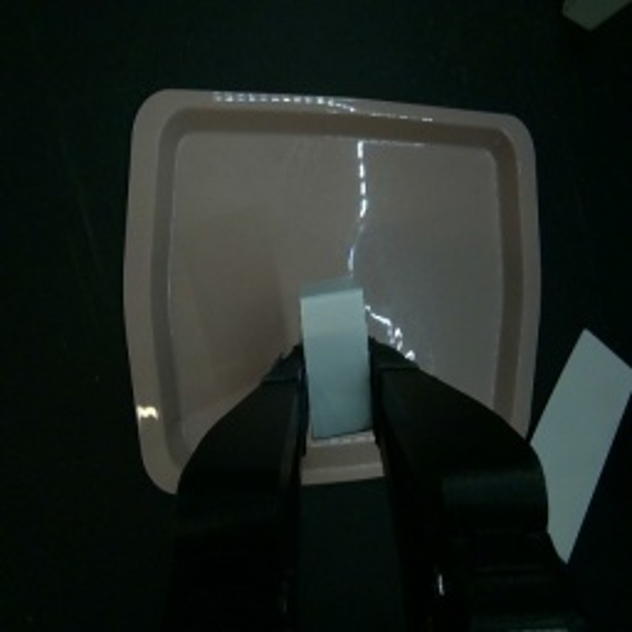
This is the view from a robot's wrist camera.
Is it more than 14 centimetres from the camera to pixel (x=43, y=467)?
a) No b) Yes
b
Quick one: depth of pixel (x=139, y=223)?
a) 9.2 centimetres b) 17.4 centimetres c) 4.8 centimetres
b
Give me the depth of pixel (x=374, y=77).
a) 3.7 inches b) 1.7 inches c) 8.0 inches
c
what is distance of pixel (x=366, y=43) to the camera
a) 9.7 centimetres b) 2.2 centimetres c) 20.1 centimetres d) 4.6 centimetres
c
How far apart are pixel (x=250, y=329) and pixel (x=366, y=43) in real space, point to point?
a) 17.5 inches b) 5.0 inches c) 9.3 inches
b
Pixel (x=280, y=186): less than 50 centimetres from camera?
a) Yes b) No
a
